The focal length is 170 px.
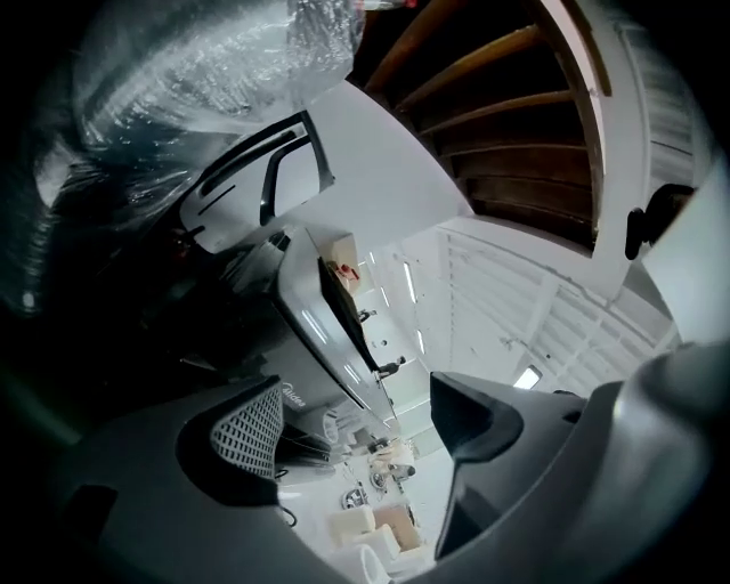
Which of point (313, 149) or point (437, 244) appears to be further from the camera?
point (437, 244)

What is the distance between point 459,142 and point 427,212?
71.7 cm

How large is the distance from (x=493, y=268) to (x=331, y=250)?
1947 mm

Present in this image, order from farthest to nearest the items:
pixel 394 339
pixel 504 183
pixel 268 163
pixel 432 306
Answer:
pixel 394 339 → pixel 432 306 → pixel 504 183 → pixel 268 163

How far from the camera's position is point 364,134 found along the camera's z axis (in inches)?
42.04

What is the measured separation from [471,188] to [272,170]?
173.5 centimetres

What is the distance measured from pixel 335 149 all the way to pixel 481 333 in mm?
3208

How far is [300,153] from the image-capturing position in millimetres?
671

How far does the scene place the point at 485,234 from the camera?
148.6 cm

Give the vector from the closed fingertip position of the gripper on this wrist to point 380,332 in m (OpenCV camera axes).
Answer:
(0.696, 1.585, 6.476)

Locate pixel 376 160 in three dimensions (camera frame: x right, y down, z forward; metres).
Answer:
(0.120, -1.069, 1.207)

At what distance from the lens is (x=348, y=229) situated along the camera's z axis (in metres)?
1.51

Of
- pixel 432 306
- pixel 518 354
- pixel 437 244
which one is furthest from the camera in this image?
pixel 432 306

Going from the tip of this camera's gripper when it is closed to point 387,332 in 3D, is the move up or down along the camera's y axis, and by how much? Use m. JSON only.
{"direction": "down", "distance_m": 1.575}

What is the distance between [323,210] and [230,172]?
83.2 cm

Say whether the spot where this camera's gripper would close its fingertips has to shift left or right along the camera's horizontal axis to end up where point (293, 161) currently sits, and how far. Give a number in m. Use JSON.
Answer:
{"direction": "left", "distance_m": 0.338}

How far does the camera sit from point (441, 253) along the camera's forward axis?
2659 mm

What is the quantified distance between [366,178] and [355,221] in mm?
385

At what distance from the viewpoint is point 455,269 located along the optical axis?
261.5 cm

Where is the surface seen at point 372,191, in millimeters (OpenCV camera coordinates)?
(86, -857, 1353)

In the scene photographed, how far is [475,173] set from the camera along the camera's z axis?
1.12 metres

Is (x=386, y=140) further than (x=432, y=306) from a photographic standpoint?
No

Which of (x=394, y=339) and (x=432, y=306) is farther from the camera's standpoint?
(x=394, y=339)

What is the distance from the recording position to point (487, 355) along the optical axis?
2.53 metres

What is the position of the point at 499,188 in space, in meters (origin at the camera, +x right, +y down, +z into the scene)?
(1.159, -0.867, 1.104)

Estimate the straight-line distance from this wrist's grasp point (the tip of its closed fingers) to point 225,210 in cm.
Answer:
102.6

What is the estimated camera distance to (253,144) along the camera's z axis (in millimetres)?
552
